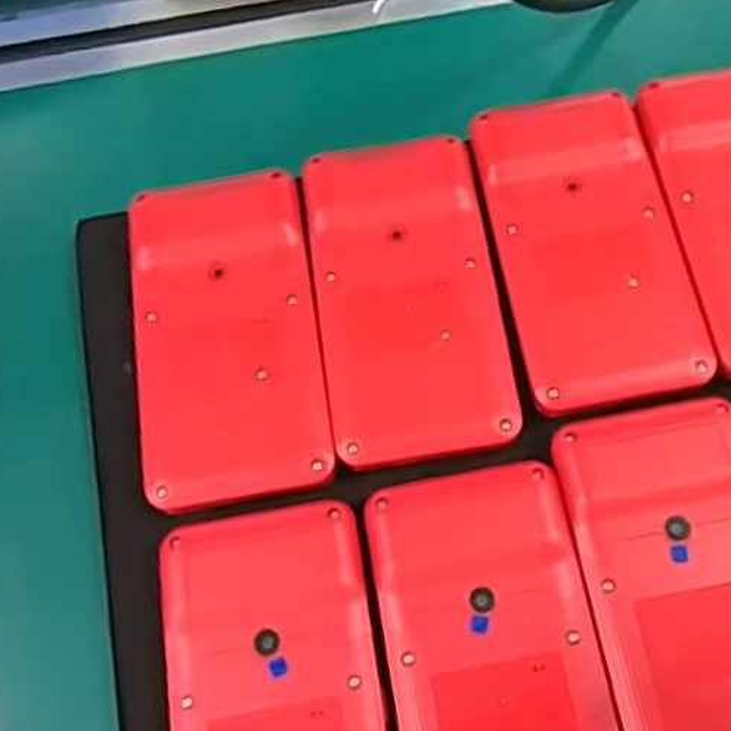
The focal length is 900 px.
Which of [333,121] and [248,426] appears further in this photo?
[333,121]

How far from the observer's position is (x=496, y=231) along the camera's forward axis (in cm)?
31.6

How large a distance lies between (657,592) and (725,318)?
96mm

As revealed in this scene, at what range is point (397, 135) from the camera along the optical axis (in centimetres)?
38.0

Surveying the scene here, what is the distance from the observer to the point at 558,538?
27.3cm

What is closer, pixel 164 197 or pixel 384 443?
pixel 384 443

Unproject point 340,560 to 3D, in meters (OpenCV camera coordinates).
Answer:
(-0.007, 0.060, 0.278)

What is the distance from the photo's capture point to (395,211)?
0.321 meters

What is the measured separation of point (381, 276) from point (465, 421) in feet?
0.197

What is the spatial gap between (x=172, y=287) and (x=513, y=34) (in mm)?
188

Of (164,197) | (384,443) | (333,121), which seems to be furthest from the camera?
(333,121)

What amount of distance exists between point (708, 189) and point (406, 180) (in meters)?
0.108

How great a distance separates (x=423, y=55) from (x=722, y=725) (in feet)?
0.935

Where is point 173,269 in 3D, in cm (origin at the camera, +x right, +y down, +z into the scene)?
(-6.7, -3.4, 32.2)

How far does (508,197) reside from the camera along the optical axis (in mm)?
320

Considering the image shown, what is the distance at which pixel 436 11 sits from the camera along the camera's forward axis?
1.287ft

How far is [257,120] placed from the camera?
1.276 ft

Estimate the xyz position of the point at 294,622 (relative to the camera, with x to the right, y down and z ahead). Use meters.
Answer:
(-0.020, 0.077, 0.272)

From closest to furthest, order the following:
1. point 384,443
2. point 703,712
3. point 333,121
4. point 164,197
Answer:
point 703,712 → point 384,443 → point 164,197 → point 333,121

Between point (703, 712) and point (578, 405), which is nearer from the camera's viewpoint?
point (703, 712)

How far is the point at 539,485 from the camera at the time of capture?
0.280 metres

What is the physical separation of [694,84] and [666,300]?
0.089m

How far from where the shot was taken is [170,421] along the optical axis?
11.88 inches
